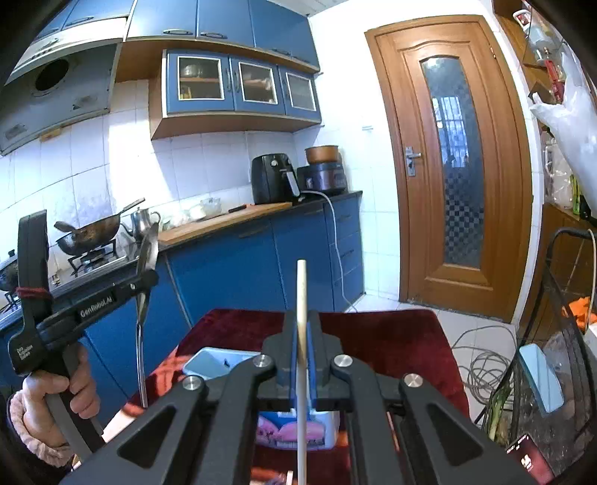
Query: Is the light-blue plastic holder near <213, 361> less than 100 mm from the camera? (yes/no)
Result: No
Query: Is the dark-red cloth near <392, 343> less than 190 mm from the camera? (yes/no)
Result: No
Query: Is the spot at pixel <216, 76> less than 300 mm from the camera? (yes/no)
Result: No
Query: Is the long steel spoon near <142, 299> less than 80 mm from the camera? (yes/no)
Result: No
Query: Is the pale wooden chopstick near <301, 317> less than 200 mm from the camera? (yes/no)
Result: Yes
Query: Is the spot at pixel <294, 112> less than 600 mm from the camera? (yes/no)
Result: No
